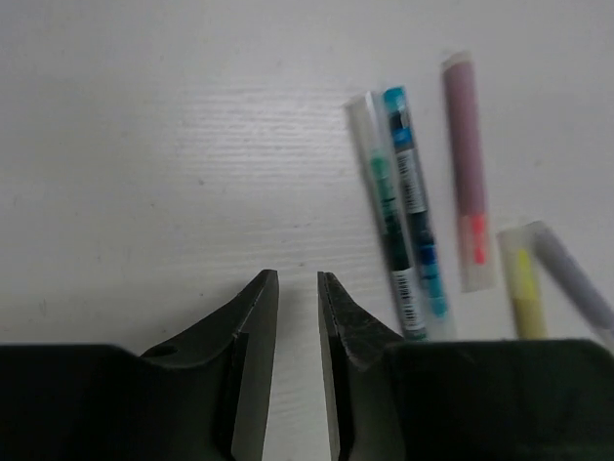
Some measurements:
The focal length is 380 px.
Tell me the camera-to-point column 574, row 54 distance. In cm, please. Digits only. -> 21.9
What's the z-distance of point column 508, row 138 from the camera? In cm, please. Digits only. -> 20.5
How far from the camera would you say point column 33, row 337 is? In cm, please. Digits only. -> 14.3
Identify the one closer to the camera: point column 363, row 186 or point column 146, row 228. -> point column 146, row 228
